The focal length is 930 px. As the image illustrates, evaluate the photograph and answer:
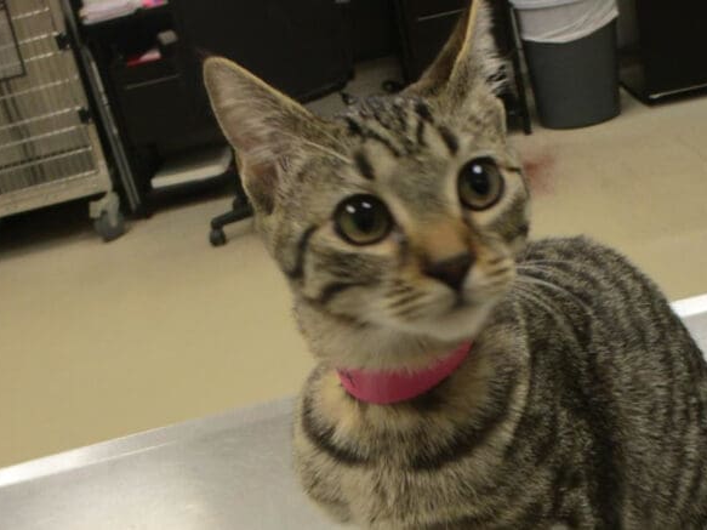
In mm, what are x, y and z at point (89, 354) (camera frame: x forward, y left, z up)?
(2715, 769, -261)

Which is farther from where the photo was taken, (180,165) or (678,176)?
(180,165)

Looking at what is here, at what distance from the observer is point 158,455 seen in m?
1.18

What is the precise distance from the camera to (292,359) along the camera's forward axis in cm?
242

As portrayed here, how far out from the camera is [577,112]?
3.48 meters

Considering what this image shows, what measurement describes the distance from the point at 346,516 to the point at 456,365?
173 millimetres

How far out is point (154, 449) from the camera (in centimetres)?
119

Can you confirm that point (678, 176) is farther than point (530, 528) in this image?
Yes

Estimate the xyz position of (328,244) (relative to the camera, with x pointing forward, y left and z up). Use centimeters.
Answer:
(73, 2, 2)

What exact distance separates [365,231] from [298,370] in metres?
1.67

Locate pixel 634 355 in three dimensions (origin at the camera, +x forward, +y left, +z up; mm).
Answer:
(919, -276, -89)

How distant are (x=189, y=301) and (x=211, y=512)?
184cm

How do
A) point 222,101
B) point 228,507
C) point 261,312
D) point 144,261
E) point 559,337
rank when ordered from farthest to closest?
point 144,261, point 261,312, point 228,507, point 559,337, point 222,101

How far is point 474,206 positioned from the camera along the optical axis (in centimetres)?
74

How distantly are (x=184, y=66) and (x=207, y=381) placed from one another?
3.32 ft

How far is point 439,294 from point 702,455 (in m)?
0.39

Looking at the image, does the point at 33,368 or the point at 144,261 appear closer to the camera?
the point at 33,368

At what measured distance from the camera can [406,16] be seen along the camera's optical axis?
3.48 metres

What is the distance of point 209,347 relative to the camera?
102 inches

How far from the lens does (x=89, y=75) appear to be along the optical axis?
3.42 m

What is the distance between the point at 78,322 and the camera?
2.92 metres

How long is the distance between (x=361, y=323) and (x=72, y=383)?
2.02m

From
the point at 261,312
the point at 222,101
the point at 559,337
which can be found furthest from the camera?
the point at 261,312
